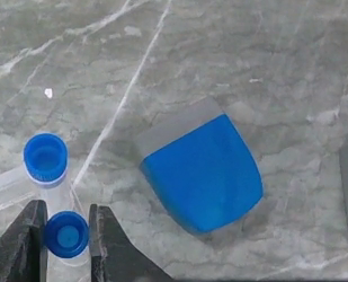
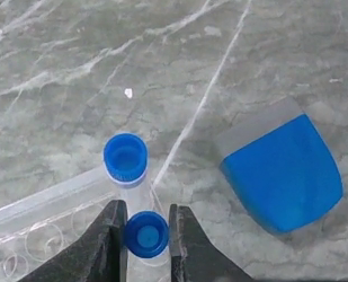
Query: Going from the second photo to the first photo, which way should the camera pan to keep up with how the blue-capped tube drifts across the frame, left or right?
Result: left
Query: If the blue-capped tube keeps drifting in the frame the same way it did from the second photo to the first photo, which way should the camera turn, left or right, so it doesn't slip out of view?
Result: left
